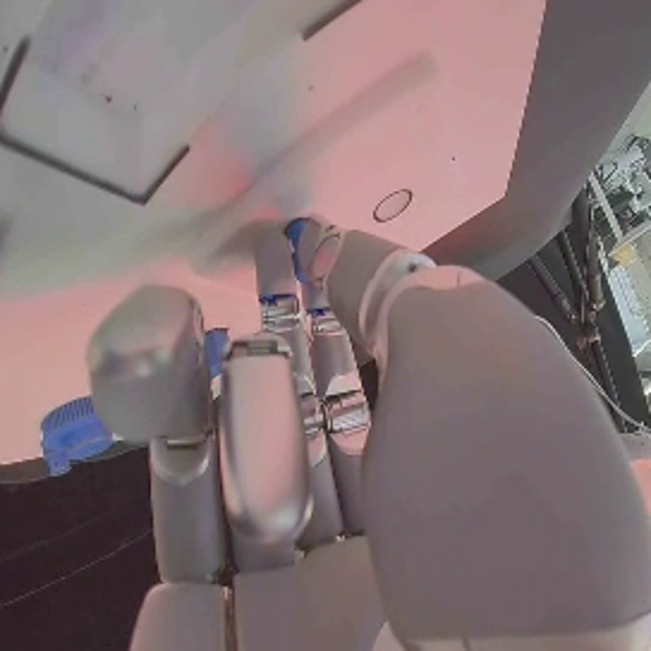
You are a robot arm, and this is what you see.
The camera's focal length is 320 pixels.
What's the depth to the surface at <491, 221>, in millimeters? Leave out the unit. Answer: 264
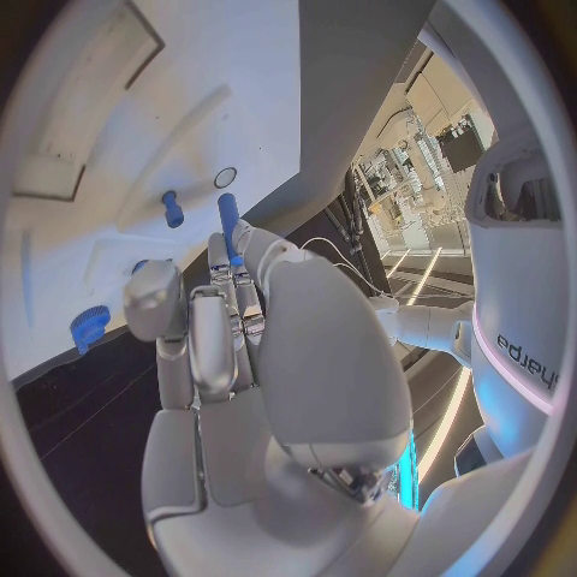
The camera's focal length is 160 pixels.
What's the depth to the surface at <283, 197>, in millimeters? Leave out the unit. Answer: 269
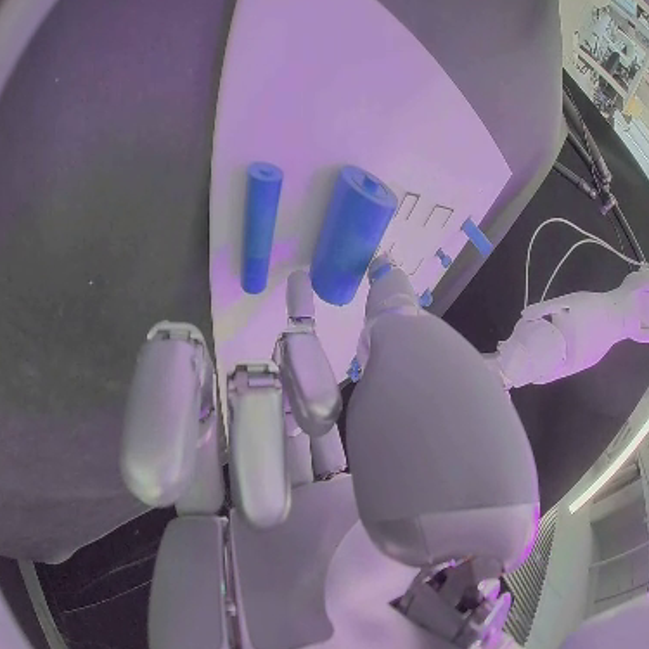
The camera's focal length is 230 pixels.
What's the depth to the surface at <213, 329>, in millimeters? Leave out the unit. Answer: 135
